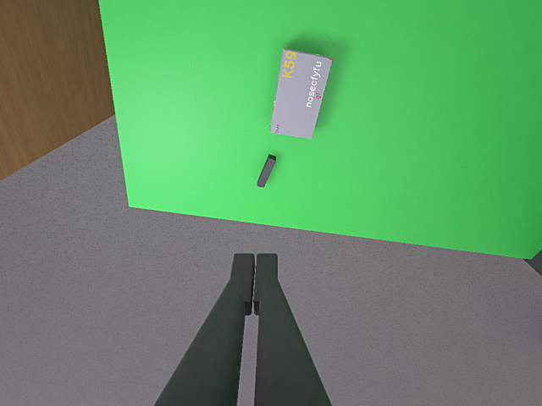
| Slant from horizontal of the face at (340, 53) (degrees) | 0 degrees |
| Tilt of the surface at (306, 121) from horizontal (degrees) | 0 degrees |
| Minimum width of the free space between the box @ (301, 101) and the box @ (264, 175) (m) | 0.046 m |
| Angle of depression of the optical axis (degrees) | 56 degrees |
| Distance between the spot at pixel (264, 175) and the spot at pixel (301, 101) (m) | 0.130 m |
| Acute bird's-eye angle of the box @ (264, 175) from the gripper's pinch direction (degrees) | 68 degrees |
